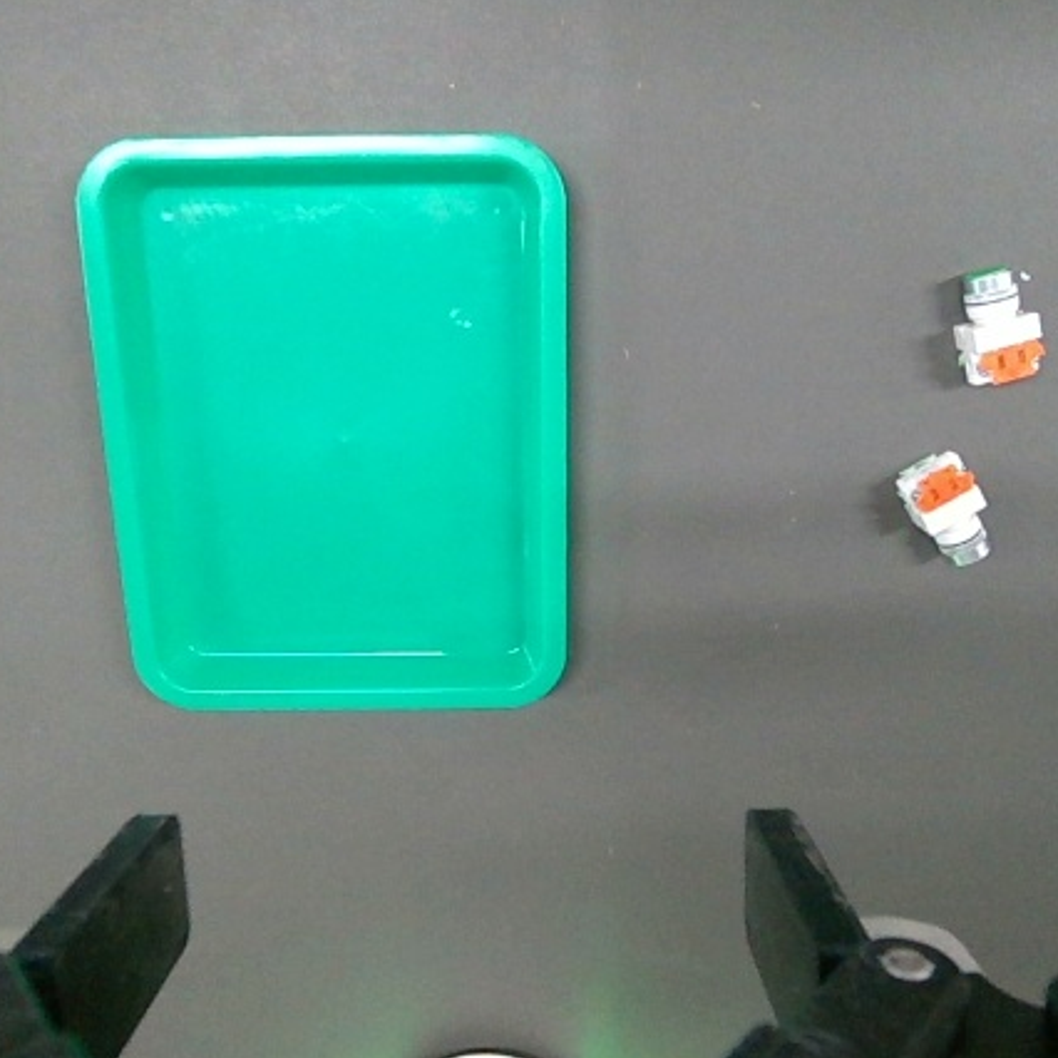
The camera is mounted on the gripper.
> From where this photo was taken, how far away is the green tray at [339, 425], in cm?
The depth is 57.5 centimetres.
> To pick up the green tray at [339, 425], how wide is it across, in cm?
26.8 centimetres or so.
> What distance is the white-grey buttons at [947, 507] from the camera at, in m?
About 0.559 metres.
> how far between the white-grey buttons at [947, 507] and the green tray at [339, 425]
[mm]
roughly 361 millimetres
